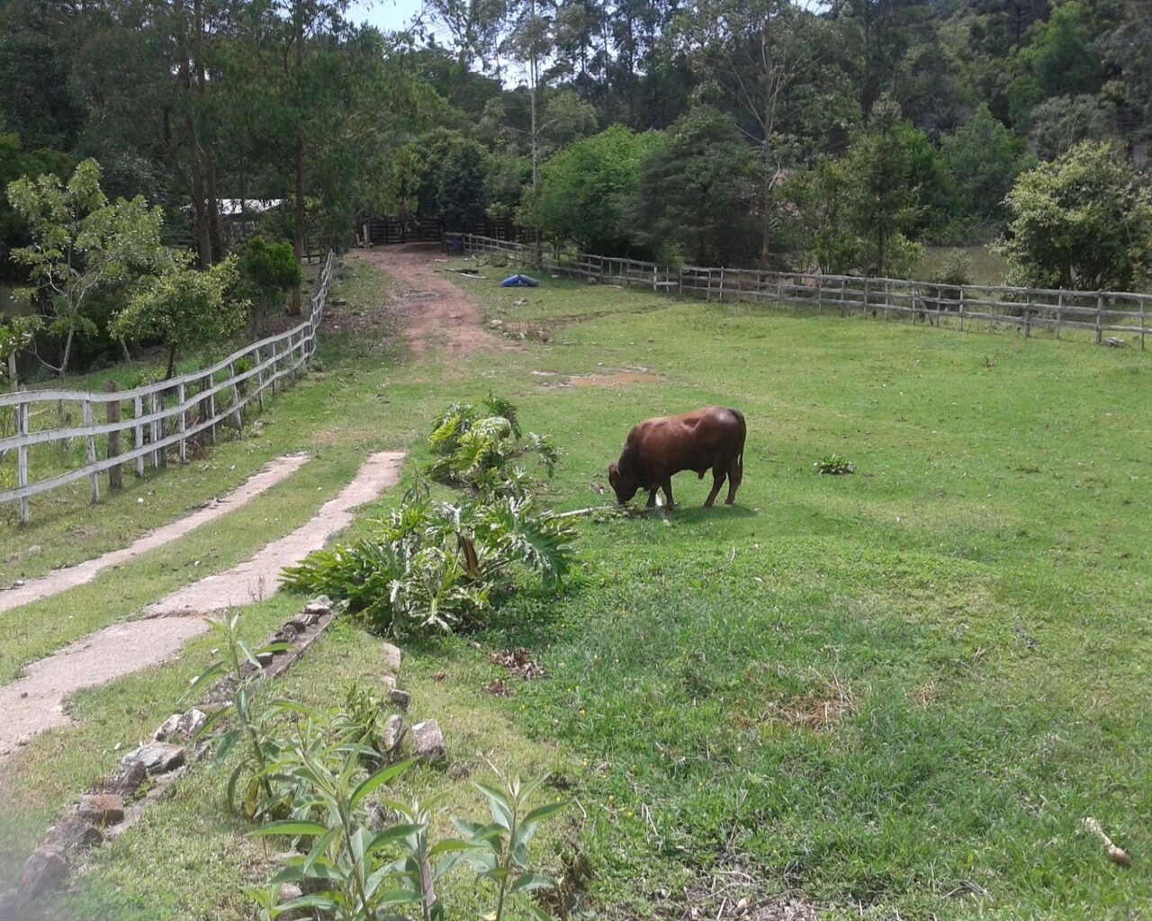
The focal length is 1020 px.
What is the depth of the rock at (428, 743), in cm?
520.7
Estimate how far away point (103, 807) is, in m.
4.055
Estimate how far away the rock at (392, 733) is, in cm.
508.2
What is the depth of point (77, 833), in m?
3.803
